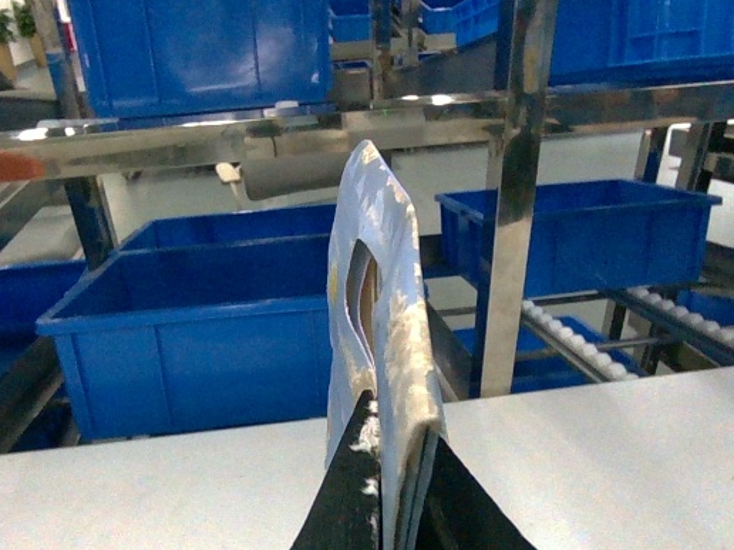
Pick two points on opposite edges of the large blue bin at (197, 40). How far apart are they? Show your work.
Real size ≈ 31.1 cm
Opposite edges: (80, 50), (327, 31)
Size in the image = √((327 − 80)² + (50 − 31)²) = 248 px
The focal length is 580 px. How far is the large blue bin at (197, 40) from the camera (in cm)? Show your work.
Depth = focal length × real size / size in the image = 580 × 31.1 / 248 = 72.7 cm
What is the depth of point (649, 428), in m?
0.61
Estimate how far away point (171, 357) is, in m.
0.69
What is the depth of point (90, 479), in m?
0.60
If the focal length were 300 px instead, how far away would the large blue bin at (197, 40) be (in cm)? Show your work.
Depth = focal length × real size / size in the image = 300 × 31.1 / 248 = 37.6 cm
